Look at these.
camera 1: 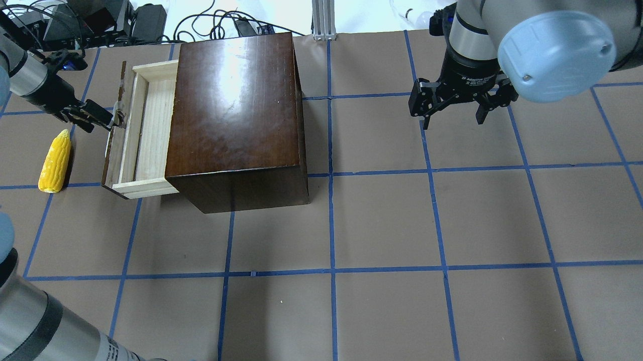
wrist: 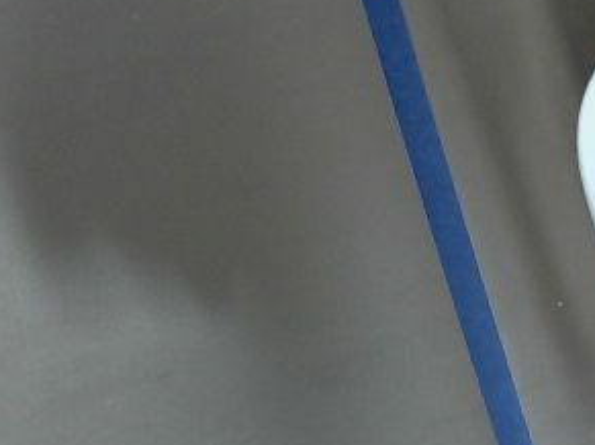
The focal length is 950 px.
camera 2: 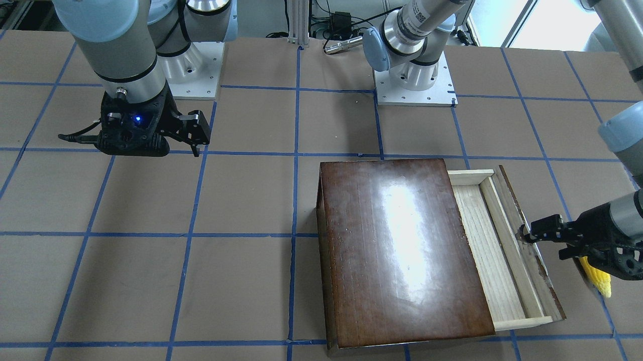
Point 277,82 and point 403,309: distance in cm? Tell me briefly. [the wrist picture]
Between point 277,82 and point 403,309, the distance is 7.1 cm.

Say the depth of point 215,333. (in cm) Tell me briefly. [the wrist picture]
Seen from the camera, point 215,333 lies at a depth of 25.8 cm.

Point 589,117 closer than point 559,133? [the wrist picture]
yes

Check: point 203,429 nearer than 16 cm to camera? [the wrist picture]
no

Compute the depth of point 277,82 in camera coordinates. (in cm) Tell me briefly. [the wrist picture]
The distance from the camera to point 277,82 is 25.1 cm.

